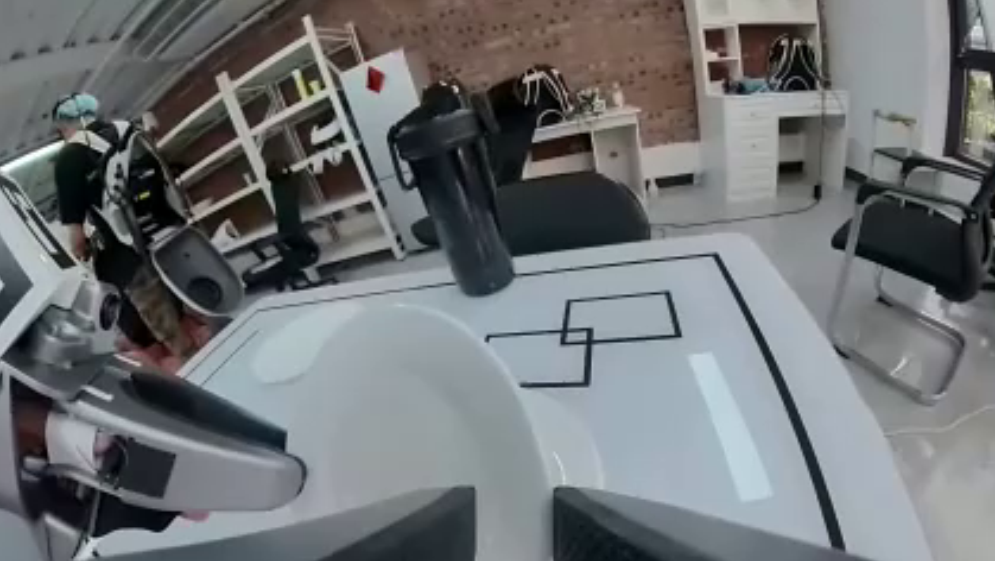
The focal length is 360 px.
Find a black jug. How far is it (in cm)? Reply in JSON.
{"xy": [442, 141], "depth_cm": 29.4}
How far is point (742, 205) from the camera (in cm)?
224.6
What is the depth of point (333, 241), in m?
3.42
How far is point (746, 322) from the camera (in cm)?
25.4
